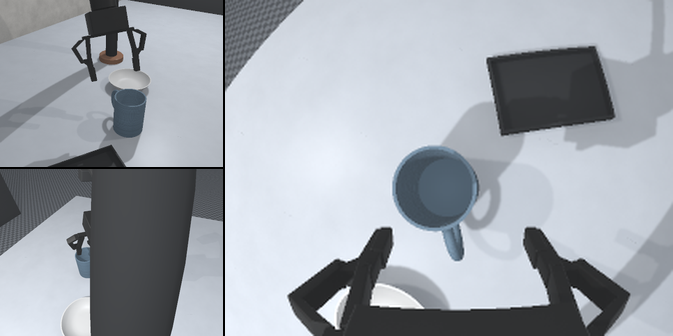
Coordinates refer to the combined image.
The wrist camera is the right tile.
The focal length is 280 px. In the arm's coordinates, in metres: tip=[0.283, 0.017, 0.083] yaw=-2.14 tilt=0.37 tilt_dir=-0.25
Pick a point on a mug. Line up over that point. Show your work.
Mug: at (436, 193)
Where the gripper would land: (469, 216)
Gap right in the image ≈ -0.037 m
Gap up in the image ≈ 0.026 m
Image right, in the arm's axes = (cos(yaw), sin(yaw)) = (cos(-2.14), sin(-2.14)) = (-0.539, -0.842)
Image up, in the arm's axes = (-sin(yaw), cos(yaw)) = (0.842, -0.539)
Move = gap right · image right + gap up · image up = -0.037 · (-0.539, -0.842) + 0.026 · (0.842, -0.539) = (0.042, 0.017) m
Goal = tip + move = (0.283, 0.017) + (0.042, 0.017) = (0.325, 0.034) m
Length of the move = √(0.042² + 0.017²) = 0.045 m
Already lined up (within 0.02 m)? 0.045 ≥ 0.02, so no
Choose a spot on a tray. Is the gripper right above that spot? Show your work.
Tray: at (549, 90)
Where the gripper would land: (469, 216)
Gap right in the image ≈ 0.094 m
Gap up in the image ≈ 0.144 m
Image right, in the arm's axes = (cos(yaw), sin(yaw)) = (cos(-2.14), sin(-2.14)) = (-0.539, -0.842)
Image up, in the arm's axes = (-sin(yaw), cos(yaw)) = (0.842, -0.539)
Move = gap right · image right + gap up · image up = 0.094 · (-0.539, -0.842) + 0.144 · (0.842, -0.539) = (0.071, -0.157) m
Goal = tip + move = (0.283, 0.017) + (0.071, -0.157) = (0.354, -0.140) m
Length of the move = √(0.071² + (-0.157)²) = 0.172 m
Lined up (within 0.02 m)? 0.172 ≥ 0.02, so no
